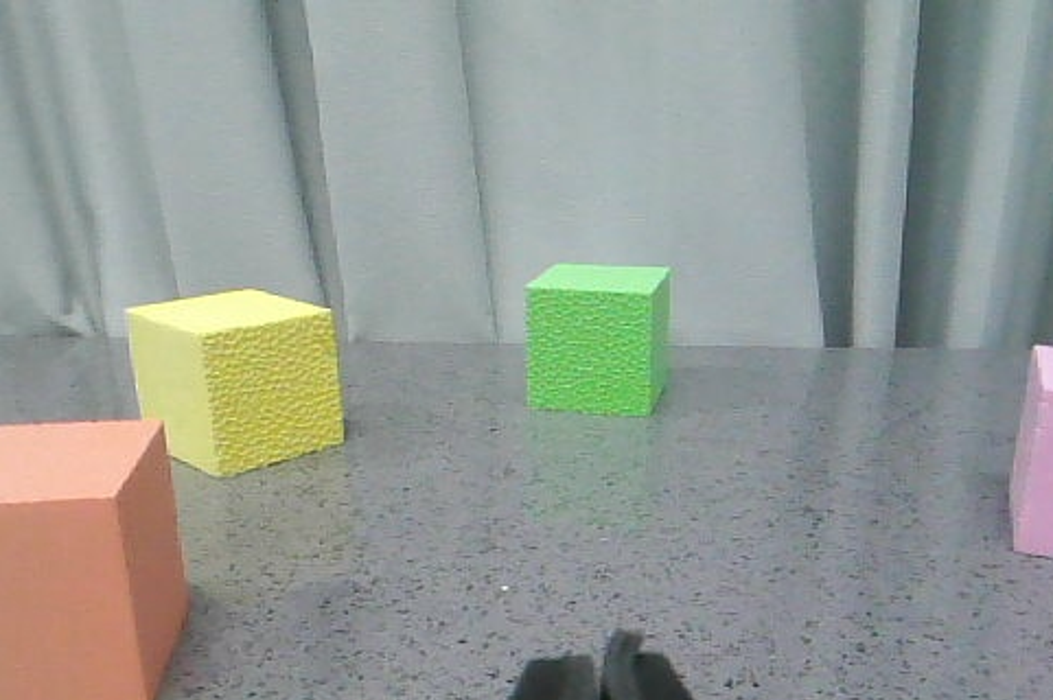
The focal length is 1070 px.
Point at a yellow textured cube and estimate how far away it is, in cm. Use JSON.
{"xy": [239, 379], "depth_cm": 43.0}
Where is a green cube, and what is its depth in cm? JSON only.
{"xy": [598, 337], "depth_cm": 50.3}
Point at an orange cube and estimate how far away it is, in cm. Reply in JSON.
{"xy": [31, 574], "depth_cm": 26.2}
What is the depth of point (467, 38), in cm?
59.4
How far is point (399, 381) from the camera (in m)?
0.568
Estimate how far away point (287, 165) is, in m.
0.618
